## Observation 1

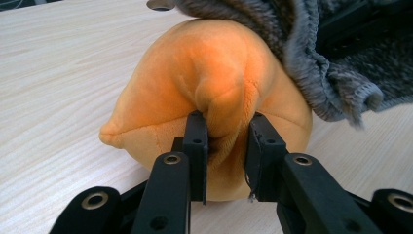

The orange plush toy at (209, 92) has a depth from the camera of 83 mm.
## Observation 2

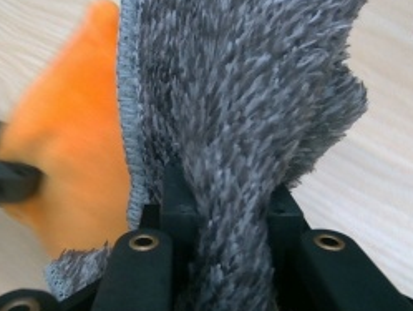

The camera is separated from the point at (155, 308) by 55 mm.
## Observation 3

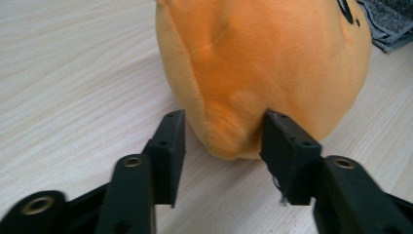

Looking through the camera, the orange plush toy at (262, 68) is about 90 mm away.
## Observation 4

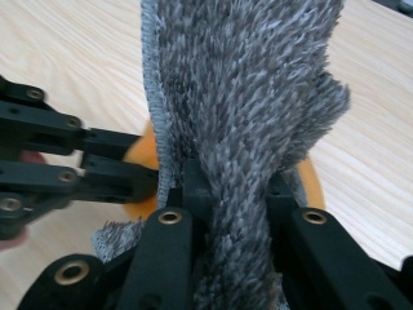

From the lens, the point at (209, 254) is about 78 mm away.
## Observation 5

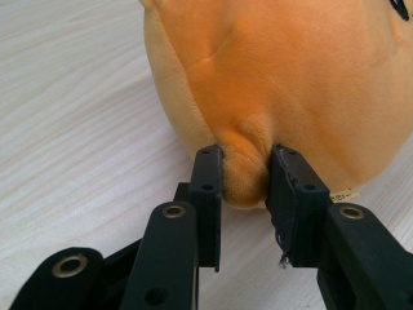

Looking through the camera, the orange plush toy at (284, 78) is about 106 mm away.
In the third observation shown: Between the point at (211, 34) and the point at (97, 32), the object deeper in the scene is the point at (97, 32).
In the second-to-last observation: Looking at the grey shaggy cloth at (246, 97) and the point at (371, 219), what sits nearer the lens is the grey shaggy cloth at (246, 97).
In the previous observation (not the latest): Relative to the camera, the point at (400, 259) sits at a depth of 221 mm.
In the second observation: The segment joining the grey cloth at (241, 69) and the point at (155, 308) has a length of 52 mm.
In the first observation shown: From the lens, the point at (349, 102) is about 104 mm away.
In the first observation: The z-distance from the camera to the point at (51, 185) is 167 mm.
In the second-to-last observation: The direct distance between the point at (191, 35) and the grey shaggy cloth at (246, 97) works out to 27 mm.
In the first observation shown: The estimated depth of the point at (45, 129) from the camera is 197 mm.
